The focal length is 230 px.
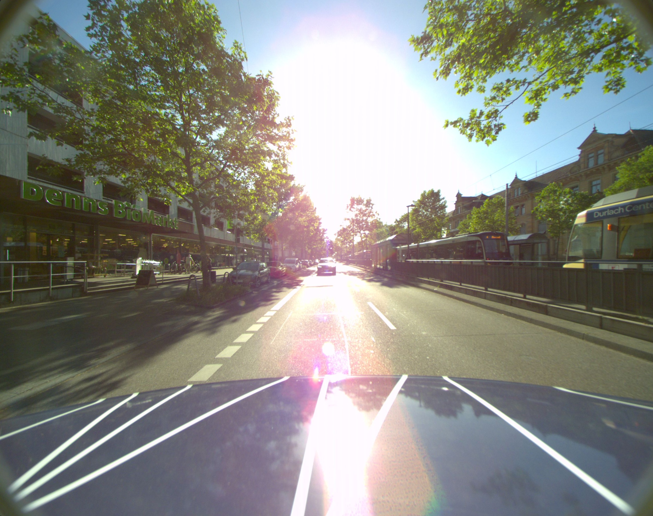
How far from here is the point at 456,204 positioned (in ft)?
227

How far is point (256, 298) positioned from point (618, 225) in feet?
41.7

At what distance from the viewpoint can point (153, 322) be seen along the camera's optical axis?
6.17 m

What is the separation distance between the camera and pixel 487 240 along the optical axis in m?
17.6

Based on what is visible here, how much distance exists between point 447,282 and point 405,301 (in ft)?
7.92

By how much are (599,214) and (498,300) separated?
4.82 metres

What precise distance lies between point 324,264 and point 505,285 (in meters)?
17.6

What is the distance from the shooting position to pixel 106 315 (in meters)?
6.82

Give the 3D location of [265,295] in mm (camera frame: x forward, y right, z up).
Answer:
(11013, -3002, -1663)

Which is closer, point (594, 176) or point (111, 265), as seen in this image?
point (111, 265)

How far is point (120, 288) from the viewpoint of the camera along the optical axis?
11.4m

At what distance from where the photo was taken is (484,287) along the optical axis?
23.9ft

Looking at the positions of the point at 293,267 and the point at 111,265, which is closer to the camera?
the point at 111,265

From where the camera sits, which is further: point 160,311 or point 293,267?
point 293,267

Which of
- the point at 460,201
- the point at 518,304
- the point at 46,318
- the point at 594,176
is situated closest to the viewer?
the point at 518,304

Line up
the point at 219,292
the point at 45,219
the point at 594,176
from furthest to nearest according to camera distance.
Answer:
the point at 594,176 > the point at 45,219 > the point at 219,292

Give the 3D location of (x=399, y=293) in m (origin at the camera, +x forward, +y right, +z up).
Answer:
(10.27, 3.23, -1.49)

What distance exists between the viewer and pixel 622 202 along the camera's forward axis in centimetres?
696

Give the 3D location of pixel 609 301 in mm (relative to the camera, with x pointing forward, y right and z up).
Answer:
(4051, 4978, -716)

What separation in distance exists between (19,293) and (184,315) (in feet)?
21.1

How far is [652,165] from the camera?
23.7 meters

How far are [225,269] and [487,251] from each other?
94.4 ft

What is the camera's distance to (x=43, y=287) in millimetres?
9514
